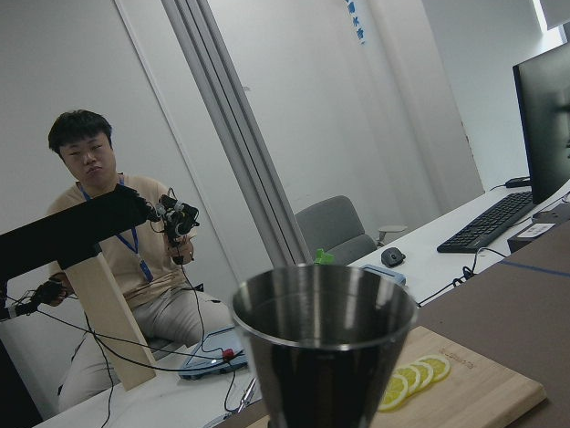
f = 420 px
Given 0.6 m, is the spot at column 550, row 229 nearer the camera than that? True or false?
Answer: false
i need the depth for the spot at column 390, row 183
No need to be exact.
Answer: 3.0 m
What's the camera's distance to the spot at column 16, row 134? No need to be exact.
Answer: 2.3 m
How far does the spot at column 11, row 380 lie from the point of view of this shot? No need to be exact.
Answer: 2.2 m
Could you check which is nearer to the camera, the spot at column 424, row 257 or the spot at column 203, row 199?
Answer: the spot at column 424, row 257
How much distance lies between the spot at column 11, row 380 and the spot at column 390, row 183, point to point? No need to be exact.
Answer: 2.6 m
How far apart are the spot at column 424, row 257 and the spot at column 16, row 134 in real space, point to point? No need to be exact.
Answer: 2.2 m
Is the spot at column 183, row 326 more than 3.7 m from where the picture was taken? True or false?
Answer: false
